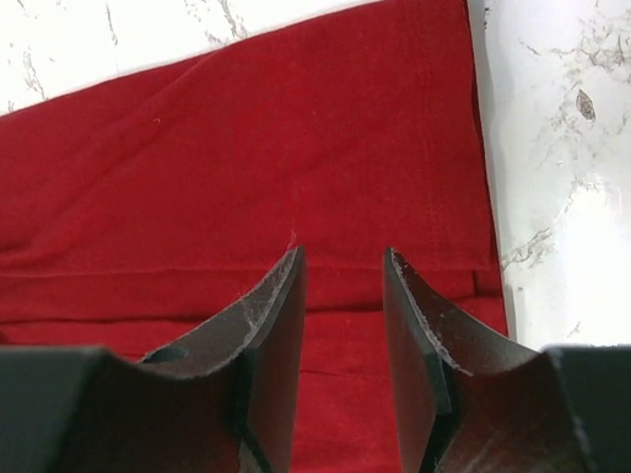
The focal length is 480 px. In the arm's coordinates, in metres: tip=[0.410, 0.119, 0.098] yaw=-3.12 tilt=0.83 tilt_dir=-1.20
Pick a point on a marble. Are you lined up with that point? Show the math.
Marble: pixel (605, 3)
Where the gripper would land if lowered vertically: (404, 224)
Offset right in the image ≈ 0.080 m
Offset up in the image ≈ 0.091 m
Image right, in the arm's axes = (cos(yaw), sin(yaw)) = (cos(-3.12), sin(-3.12)) = (-1.000, -0.022)
Image up, in the arm's axes = (-sin(yaw), cos(yaw)) = (0.022, -1.000)
Move = offset right × image right + offset up × image up = 0.080 × (-1.000, -0.022) + 0.091 × (0.022, -1.000) = (-0.078, -0.093) m
Target = tip + move = (0.410, 0.119) + (-0.078, -0.093) = (0.332, 0.026) m
Distance to move = √((-0.078)² + (-0.093)²) = 0.121 m
Lined up (within 0.02 m)? 0.121 ≥ 0.02, so no
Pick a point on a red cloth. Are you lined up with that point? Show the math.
Red cloth: pixel (125, 203)
Where the gripper would land if lowered vertically: (404, 224)
Offset right in the image ≈ -0.163 m
Offset up in the image ≈ 0.005 m
Image right, in the arm's axes = (cos(yaw), sin(yaw)) = (cos(-3.12), sin(-3.12)) = (-1.000, -0.022)
Image up, in the arm's axes = (-sin(yaw), cos(yaw)) = (0.022, -1.000)
Move = offset right × image right + offset up × image up = -0.163 × (-1.000, -0.022) + 0.005 × (0.022, -1.000) = (0.163, -0.001) m
Target = tip + move = (0.410, 0.119) + (0.163, -0.001) = (0.573, 0.118) m
Distance to move = √(0.163² + (-0.001)²) = 0.163 m
Lined up (within 0.02 m)? 0.163 ≥ 0.02, so no
